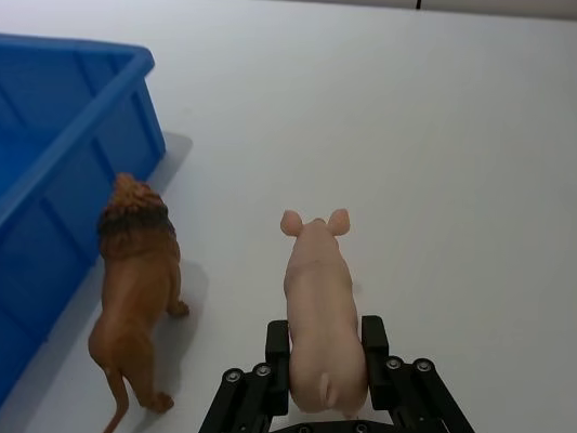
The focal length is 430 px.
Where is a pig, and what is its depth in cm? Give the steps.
Pixel: (317, 290)
Opposite edges: (286, 315), (357, 310)
Size in pixels = √((357 − 286)² + (315 − 310)²) = 71 px
Physical size ≈ 2.7 cm
Depth = focal length × physical size / size in pixels = 430 × 2.7 / 71 = 16.4 cm
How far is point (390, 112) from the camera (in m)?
0.332
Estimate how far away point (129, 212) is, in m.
0.181
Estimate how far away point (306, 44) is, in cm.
39.5
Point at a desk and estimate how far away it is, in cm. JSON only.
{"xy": [499, 159], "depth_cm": 29.3}
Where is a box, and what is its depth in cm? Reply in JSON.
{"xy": [61, 196], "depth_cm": 20.7}
